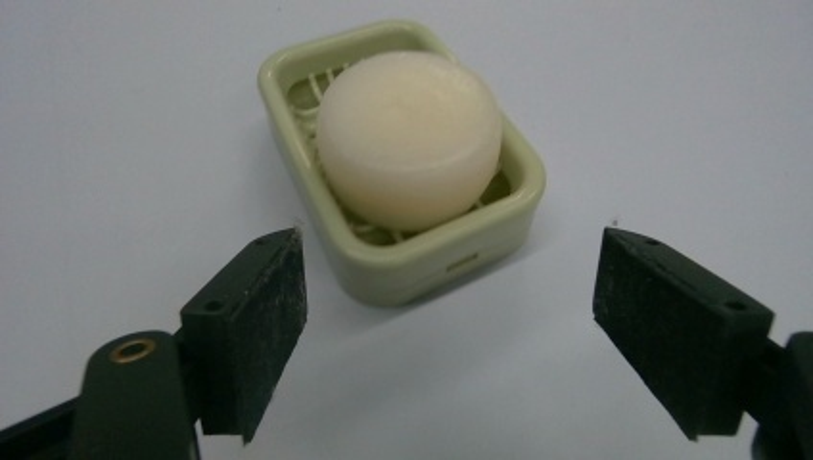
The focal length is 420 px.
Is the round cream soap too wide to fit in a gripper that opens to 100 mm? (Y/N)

N

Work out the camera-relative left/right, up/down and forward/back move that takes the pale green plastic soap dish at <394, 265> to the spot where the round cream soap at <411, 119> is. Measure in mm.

right: 6, then up: 49, then forward: 5

